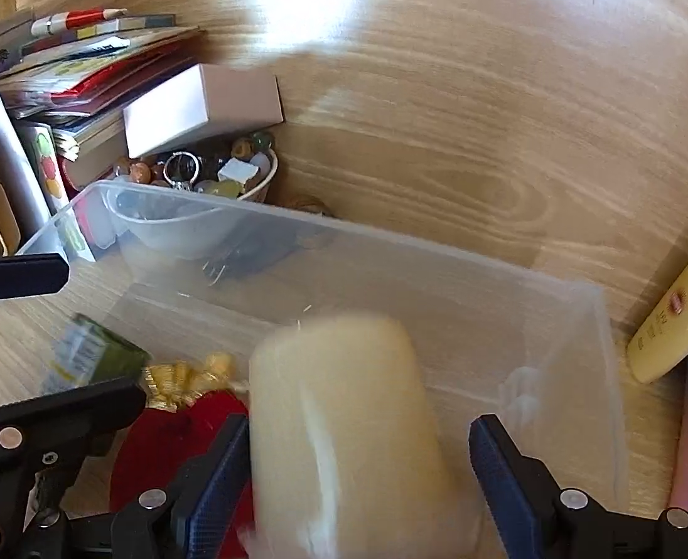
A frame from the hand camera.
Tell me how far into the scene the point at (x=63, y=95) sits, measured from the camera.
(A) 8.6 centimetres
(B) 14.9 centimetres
B
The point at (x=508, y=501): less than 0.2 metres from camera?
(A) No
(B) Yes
B
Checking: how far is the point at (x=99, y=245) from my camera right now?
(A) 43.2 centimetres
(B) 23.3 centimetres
B
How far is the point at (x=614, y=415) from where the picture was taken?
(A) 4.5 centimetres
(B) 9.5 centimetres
B
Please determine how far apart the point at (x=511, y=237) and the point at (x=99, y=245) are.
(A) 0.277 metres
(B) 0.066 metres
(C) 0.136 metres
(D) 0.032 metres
A
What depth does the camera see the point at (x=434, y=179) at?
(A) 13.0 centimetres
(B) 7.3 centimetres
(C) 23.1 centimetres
C
